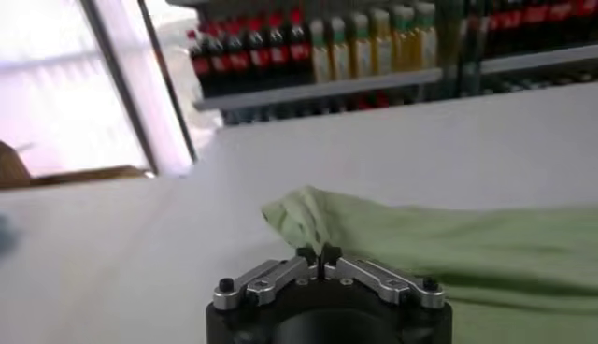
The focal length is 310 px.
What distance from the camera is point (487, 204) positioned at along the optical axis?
1.047ft

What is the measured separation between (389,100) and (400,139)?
0.797 metres

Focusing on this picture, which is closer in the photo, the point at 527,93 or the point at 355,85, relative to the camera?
the point at 527,93

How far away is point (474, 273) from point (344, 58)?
93.2 centimetres

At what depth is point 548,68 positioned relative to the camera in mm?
1214

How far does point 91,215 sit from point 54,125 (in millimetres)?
2021

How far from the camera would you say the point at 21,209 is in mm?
466

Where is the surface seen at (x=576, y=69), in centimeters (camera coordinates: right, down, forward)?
(109.7, -42.3, 120.8)

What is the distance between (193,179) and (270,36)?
2.462 feet

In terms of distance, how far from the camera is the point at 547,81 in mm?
1176

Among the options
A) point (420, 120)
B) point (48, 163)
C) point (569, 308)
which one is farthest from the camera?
point (48, 163)

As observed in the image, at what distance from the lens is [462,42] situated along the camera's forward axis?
931 mm

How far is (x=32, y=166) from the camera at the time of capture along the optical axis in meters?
2.097

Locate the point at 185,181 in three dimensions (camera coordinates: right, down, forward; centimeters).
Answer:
(-17.1, 0.7, 46.2)

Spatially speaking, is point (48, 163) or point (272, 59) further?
point (48, 163)

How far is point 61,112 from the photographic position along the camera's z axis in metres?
1.903

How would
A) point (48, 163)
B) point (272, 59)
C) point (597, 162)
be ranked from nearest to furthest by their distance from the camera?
point (597, 162), point (272, 59), point (48, 163)

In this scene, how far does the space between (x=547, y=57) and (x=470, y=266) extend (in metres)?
1.105

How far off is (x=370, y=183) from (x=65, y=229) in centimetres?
39.8

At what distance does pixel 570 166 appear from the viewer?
1.158 ft

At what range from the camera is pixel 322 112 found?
1302 millimetres

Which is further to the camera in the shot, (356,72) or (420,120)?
(356,72)

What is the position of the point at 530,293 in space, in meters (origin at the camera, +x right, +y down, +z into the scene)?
(0.174, 0.087, 0.230)
